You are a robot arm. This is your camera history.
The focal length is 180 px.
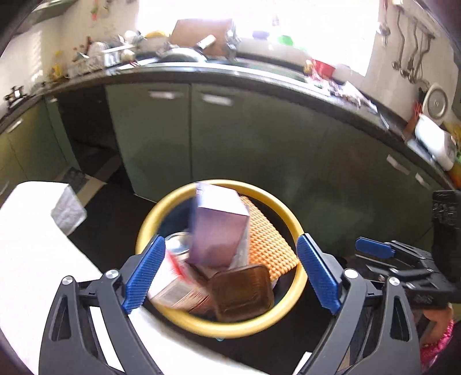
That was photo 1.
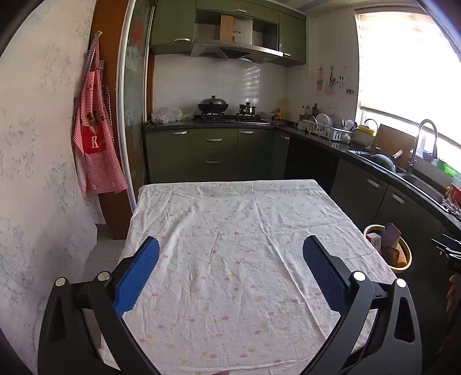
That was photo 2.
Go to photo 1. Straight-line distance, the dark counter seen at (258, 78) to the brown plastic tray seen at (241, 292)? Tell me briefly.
Around 46.7 centimeters, point to point.
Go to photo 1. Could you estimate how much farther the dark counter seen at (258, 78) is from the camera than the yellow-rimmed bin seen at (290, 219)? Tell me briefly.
By about 12.9 centimeters.
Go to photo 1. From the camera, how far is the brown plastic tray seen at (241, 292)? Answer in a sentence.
It's 18.2 centimeters away.
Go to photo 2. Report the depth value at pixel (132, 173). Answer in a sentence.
It's 111.2 centimeters away.
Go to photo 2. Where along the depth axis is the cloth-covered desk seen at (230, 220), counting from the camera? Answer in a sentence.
It's about 44.5 centimeters away.
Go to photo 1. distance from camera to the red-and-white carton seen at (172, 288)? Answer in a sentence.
It's 15.4 centimeters away.
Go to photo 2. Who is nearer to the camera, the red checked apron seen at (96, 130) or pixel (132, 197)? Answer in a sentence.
It looks like the red checked apron seen at (96, 130) is nearer.
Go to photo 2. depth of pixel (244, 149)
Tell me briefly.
175.1 centimeters from the camera.
